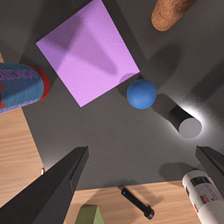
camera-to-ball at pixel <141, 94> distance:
6.3 inches.
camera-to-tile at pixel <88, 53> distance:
7.2 inches.
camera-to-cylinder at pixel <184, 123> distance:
6.1 inches.
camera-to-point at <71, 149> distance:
9.5 inches.
